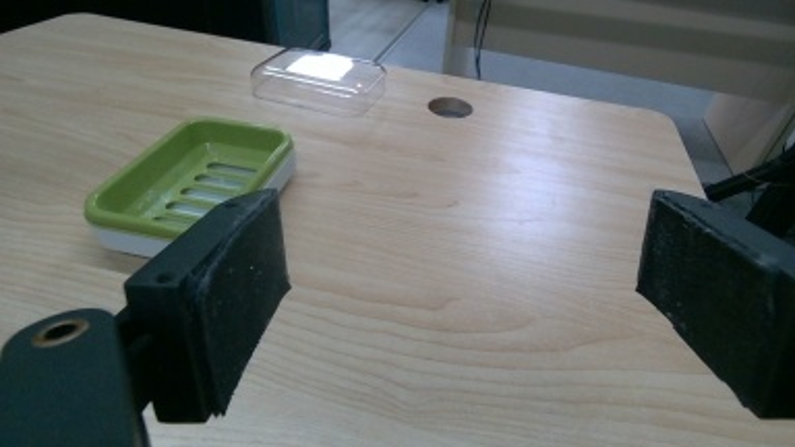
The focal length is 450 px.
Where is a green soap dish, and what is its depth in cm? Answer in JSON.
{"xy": [220, 158], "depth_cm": 36.1}
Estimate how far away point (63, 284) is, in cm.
26.5
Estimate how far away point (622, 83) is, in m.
2.12
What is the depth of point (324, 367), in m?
0.24
